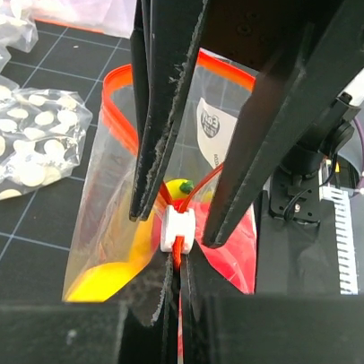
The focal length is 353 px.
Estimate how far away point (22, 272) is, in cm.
40.2
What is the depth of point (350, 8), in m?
0.083
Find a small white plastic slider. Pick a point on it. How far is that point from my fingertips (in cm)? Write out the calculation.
Where the fingertips would meet: pixel (179, 243), depth: about 14.9 cm
Small white plastic slider: pixel (178, 230), depth: about 12.0 cm
Forward = object depth - fingertip depth = 12.0 - 14.9 = -2.9 cm
Right of the fingertips: about 0.0 cm
Down from the fingertips: about -0.8 cm
Distance = sqrt(forward^2 + right^2 + down^2) = sqrt((-2.9)^2 + 0.0^2 + (-0.8)^2) = 3.0 cm
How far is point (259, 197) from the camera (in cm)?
50.8
